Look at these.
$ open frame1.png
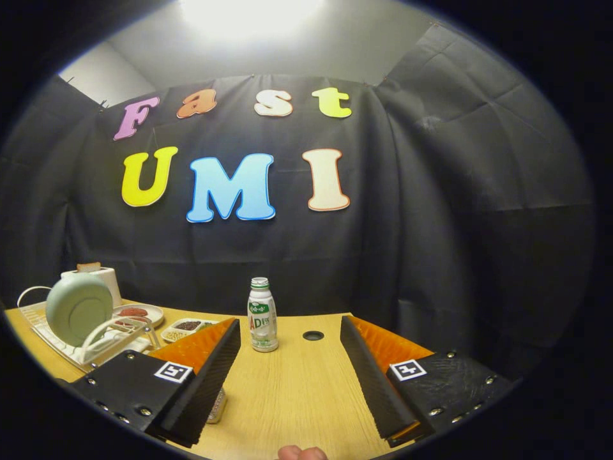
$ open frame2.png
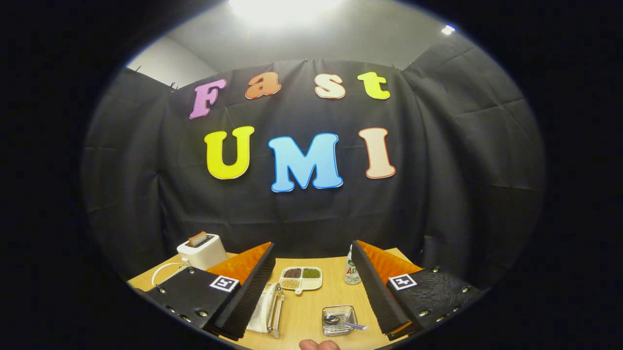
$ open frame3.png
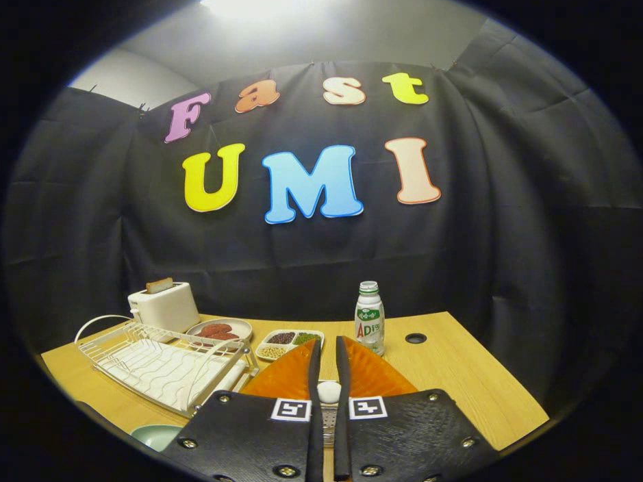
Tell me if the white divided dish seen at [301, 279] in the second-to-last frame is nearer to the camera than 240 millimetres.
Nope.
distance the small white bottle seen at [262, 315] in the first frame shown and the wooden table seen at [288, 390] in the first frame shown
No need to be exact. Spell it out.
One hundred eighty-two millimetres.
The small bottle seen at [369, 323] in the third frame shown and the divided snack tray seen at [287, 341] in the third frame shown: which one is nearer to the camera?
The small bottle.
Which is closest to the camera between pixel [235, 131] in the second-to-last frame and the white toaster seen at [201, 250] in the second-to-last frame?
The white toaster seen at [201, 250] in the second-to-last frame.
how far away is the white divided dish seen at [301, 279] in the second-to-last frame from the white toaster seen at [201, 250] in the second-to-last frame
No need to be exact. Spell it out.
Three hundred eighty-six millimetres.
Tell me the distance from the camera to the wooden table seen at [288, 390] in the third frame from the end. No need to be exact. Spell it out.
Two hundred fifty millimetres.
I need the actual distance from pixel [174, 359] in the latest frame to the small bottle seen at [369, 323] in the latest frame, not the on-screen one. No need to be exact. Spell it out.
Four hundred sixty millimetres.
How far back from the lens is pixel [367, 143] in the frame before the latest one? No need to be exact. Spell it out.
Seven hundred forty-eight millimetres.
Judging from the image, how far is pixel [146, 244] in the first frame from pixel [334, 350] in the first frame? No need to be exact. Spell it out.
Seven hundred ninety-four millimetres.
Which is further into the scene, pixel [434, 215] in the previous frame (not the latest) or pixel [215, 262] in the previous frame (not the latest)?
Pixel [434, 215] in the previous frame (not the latest).
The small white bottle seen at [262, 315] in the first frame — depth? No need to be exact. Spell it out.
Three hundred eighty millimetres.
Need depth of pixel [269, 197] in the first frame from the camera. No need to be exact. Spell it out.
Seven hundred fifty-three millimetres.
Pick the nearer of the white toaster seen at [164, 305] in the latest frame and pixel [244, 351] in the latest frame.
Pixel [244, 351] in the latest frame.
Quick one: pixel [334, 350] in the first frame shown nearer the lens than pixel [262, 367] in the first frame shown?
Nope.
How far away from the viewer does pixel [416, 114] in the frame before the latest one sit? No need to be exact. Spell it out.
Seven hundred fifteen millimetres.
